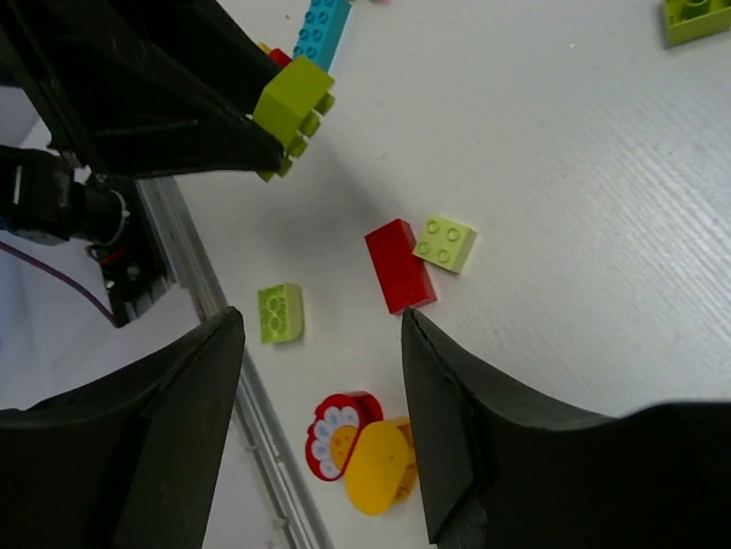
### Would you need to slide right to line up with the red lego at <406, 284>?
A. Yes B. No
A

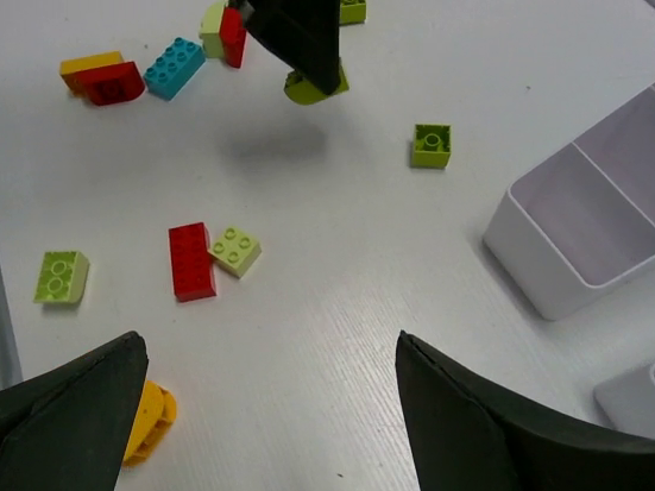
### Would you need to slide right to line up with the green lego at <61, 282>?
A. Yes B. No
B

